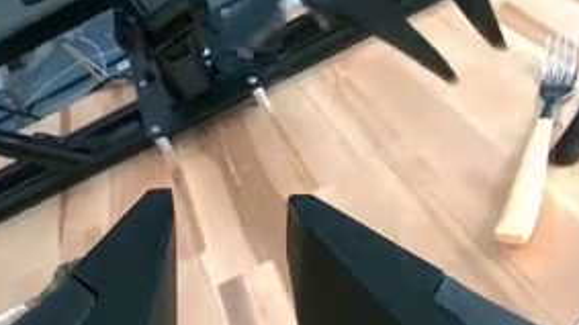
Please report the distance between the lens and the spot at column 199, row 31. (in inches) 24.7 in
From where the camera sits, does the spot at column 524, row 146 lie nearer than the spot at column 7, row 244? yes
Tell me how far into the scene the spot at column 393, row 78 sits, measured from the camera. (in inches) 23.8 in
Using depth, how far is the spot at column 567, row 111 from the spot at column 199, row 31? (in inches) 12.6 in
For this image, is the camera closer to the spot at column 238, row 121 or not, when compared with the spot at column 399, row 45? no
